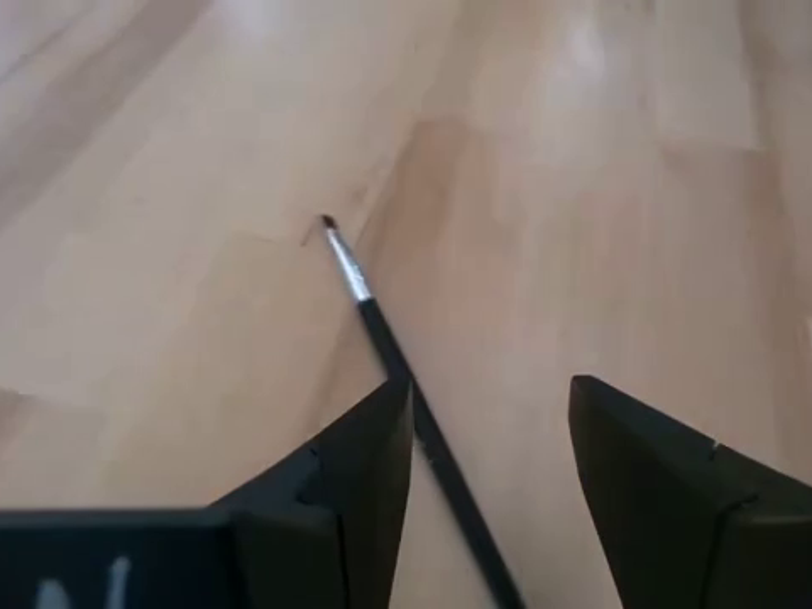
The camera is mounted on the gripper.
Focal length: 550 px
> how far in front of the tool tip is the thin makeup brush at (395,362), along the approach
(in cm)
4.0 cm
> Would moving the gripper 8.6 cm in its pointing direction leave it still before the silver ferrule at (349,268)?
no
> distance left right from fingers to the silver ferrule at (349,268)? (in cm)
left by 4.0 cm
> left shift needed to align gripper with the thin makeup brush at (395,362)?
yes
